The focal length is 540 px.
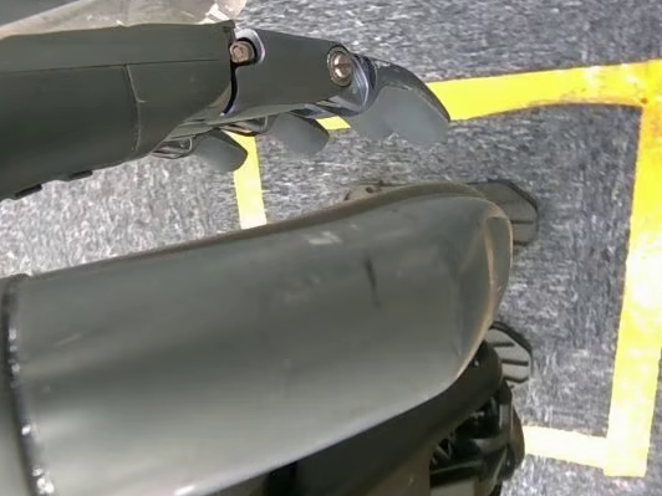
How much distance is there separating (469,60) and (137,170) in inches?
19.92

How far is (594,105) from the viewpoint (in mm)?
541

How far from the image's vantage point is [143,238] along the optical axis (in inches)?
33.38

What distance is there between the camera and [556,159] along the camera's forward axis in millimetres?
570

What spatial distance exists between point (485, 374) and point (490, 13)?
43.3 cm

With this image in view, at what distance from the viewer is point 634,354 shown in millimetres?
600

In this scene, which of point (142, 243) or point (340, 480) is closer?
point (340, 480)

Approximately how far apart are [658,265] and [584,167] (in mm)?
125

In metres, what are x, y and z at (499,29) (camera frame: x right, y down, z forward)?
(0.167, -0.218, 0.555)

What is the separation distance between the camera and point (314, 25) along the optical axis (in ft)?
2.043

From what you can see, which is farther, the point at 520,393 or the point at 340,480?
the point at 520,393

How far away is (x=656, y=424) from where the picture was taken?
0.617 m

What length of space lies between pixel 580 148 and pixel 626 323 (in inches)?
7.73

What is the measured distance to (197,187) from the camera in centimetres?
77.7

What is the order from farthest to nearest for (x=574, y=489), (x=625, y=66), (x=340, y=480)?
(x=574, y=489) → (x=625, y=66) → (x=340, y=480)

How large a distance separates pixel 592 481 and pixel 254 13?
70.1 cm

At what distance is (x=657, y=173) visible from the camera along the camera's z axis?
0.537 metres

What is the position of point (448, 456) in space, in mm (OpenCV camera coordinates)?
(51, 91, 236)

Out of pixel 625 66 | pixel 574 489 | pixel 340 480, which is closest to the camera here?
pixel 340 480

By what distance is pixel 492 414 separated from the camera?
24.3 centimetres

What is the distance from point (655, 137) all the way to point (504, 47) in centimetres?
16.6

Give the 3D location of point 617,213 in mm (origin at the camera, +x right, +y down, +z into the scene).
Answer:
(288, -35, 561)

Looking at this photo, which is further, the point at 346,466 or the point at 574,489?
the point at 574,489
